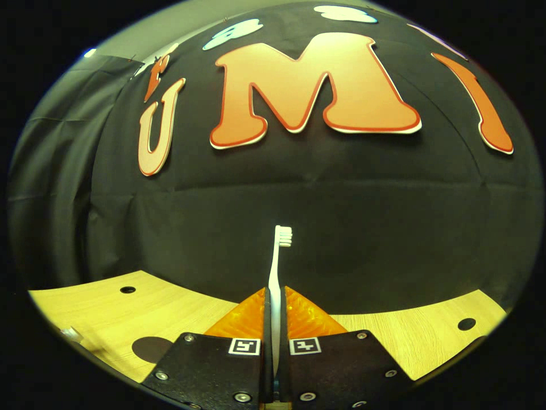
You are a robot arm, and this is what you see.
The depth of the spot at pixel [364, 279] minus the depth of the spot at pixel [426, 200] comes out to 6.2 cm.
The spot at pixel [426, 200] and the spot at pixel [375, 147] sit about 12.2 cm from each other.
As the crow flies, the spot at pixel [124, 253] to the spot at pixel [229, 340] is 76.0 cm.
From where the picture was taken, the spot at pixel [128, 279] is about 45.0 cm away.
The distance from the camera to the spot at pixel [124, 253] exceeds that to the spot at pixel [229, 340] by 46.5 cm.
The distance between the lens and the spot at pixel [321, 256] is 28.6 cm.
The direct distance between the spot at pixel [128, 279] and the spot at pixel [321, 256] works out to 66.5 cm.
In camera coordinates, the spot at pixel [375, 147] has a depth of 22.2 cm.
